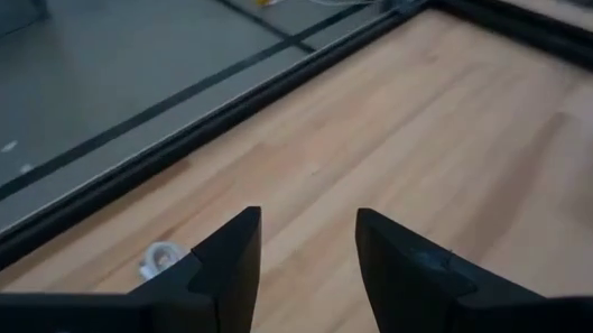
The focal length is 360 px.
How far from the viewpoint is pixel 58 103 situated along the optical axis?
64.15 inches

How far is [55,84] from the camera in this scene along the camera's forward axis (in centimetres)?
171.7

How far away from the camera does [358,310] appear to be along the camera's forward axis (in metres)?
0.286

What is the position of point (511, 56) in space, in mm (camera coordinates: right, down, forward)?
(310, -159, 533)

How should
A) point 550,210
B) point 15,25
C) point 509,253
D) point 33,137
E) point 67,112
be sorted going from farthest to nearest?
point 15,25 → point 67,112 → point 33,137 → point 550,210 → point 509,253

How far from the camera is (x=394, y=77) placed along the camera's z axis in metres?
0.487

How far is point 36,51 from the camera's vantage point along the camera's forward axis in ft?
6.187

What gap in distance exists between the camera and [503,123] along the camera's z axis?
437 millimetres

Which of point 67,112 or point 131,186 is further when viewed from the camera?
point 67,112

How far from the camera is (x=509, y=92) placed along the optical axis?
1.567 feet

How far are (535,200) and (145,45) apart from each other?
6.802 ft

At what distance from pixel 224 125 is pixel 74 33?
7.043 ft

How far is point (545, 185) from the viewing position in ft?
1.245

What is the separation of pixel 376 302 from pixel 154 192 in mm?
302

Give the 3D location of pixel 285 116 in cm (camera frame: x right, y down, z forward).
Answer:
(-1.4, -5.9, 42.8)

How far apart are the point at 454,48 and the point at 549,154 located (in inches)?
8.29

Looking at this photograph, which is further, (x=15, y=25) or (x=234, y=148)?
(x=15, y=25)

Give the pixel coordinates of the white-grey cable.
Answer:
[160,261]
